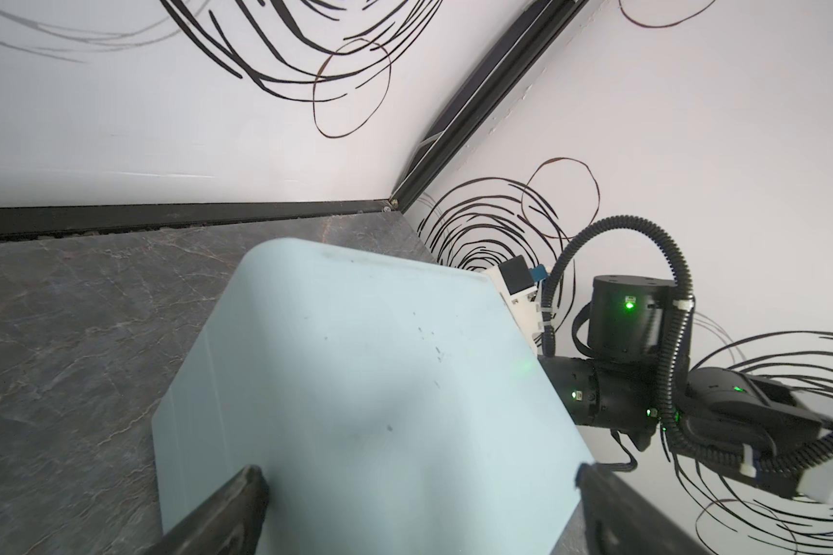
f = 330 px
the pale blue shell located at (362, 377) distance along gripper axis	18 mm
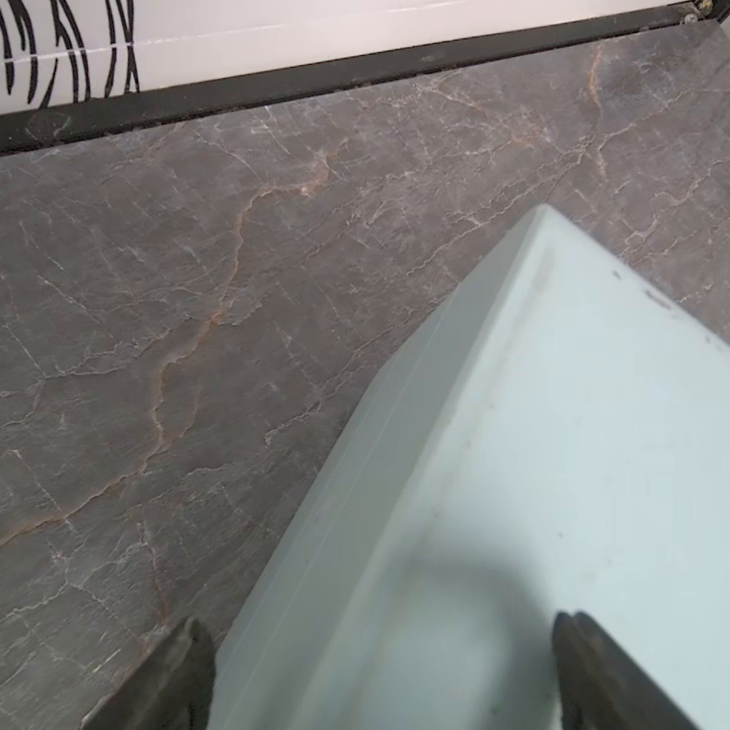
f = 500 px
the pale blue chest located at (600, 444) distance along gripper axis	31 mm
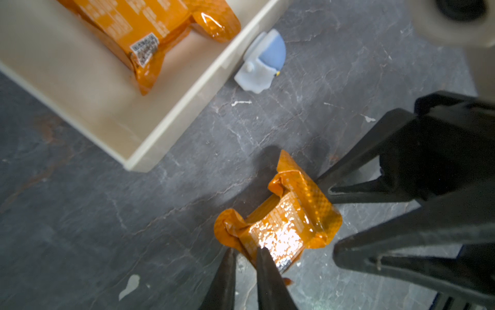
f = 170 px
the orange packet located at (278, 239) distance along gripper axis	6 mm
